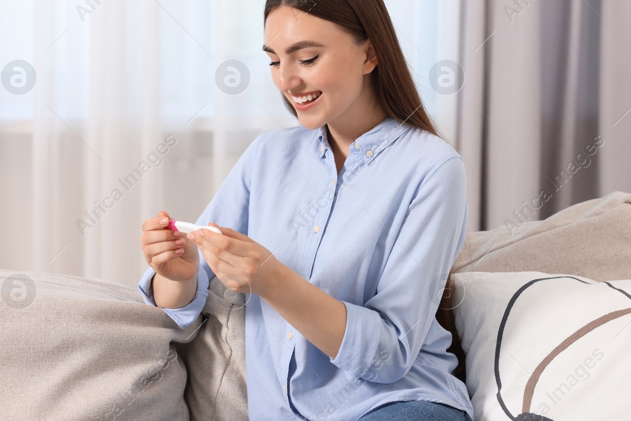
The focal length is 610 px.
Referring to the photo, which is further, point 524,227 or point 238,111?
point 238,111

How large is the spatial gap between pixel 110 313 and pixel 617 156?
6.13 ft

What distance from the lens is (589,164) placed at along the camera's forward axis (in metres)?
2.25

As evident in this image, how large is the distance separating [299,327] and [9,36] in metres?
1.60

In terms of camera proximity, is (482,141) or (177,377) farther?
(482,141)

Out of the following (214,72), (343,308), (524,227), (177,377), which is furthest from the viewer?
(214,72)

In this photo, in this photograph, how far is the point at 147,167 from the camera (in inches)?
81.1

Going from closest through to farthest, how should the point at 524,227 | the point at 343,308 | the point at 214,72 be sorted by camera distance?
the point at 343,308
the point at 524,227
the point at 214,72

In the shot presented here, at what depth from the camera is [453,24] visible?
2101 millimetres

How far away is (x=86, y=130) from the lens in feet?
6.68

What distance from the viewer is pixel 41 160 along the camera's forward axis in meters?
1.99

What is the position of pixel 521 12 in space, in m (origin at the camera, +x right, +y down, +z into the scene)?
(0.72, -0.69, 2.08)

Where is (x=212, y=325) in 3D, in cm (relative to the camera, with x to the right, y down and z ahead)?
(-19, 21, 117)

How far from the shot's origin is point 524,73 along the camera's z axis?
6.92 ft

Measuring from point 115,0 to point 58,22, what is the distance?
0.20 m

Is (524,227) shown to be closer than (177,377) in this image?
No

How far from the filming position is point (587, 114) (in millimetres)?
2244

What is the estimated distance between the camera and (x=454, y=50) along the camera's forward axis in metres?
2.12

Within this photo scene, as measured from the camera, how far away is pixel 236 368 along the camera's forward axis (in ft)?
3.71

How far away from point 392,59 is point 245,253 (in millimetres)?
462

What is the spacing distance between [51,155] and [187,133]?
0.44 metres

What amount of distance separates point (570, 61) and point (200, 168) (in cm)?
137

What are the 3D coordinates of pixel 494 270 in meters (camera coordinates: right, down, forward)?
(0.36, 0.12, 1.23)
